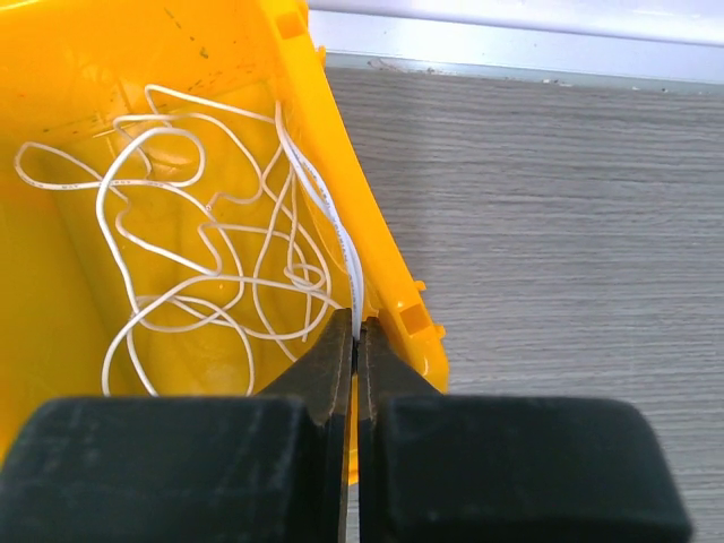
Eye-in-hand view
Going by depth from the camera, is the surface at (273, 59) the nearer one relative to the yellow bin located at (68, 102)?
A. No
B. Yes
B.
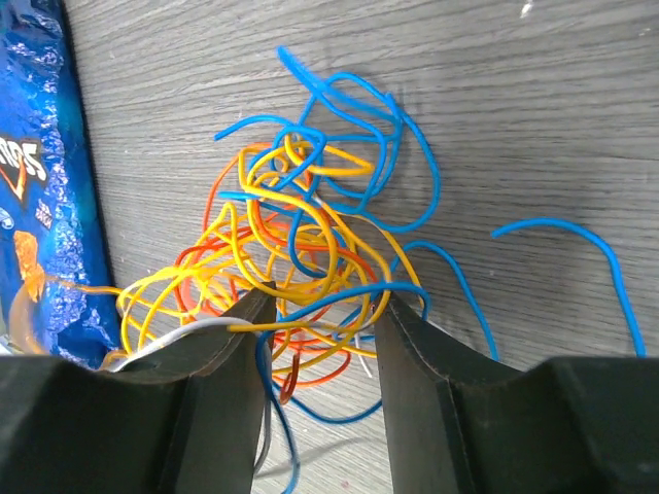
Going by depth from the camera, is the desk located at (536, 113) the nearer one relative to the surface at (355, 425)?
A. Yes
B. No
A.
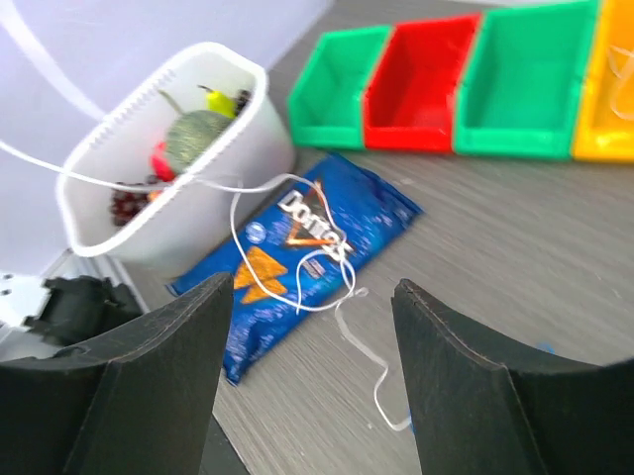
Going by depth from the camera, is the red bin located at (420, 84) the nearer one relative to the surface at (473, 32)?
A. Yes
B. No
B.
